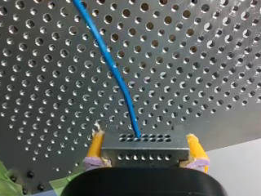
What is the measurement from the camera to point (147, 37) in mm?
273

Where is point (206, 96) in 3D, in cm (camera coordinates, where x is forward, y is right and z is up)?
(30.8, 9.7, 0.2)

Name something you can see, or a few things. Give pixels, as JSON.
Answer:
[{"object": "connector", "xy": [148, 152]}]

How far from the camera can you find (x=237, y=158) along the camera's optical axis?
1.185 feet

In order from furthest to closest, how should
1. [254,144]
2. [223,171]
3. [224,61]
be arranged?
[223,171]
[254,144]
[224,61]

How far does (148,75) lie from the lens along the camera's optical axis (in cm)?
29.5

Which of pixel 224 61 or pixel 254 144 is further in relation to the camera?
pixel 254 144

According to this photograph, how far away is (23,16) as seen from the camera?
0.870ft

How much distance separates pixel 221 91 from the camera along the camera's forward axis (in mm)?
305

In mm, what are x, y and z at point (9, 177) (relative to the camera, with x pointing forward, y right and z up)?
(380, -183, -121)

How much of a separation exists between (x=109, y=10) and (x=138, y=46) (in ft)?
0.162

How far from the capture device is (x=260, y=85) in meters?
0.302

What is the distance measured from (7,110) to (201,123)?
253 millimetres

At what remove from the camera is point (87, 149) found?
352 millimetres

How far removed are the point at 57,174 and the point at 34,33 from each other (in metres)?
0.212

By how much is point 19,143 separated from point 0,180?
89 millimetres

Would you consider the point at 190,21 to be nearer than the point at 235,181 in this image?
Yes

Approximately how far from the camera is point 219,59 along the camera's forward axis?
0.284 meters
